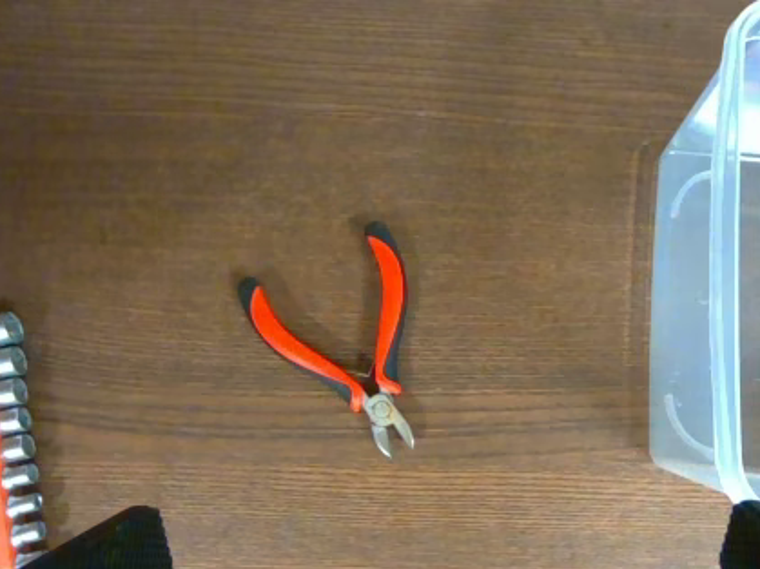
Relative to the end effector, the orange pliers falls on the left.
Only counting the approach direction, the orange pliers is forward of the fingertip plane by sixteen centimetres.
